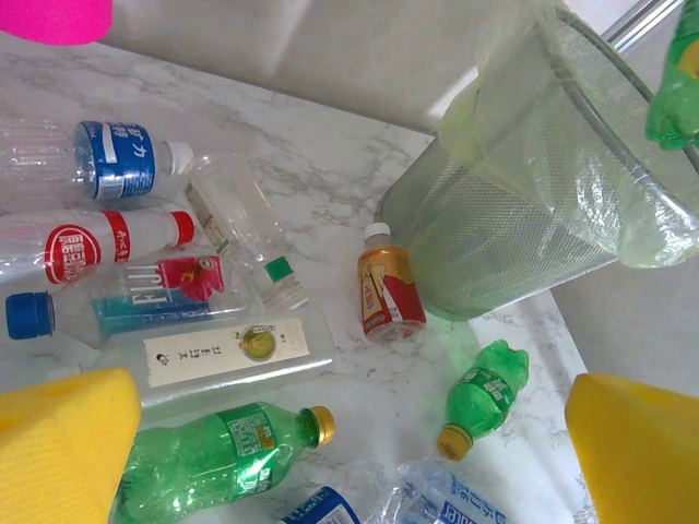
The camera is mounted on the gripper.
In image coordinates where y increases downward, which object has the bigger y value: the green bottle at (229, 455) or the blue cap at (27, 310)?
the green bottle

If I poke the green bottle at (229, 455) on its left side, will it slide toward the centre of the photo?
yes

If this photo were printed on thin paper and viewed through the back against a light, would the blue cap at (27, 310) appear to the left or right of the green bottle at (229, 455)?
right

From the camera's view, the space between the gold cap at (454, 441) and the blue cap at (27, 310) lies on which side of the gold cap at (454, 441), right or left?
left

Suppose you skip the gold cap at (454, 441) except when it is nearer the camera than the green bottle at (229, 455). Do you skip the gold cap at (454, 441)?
yes

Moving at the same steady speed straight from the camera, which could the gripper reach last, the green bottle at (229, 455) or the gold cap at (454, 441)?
the gold cap

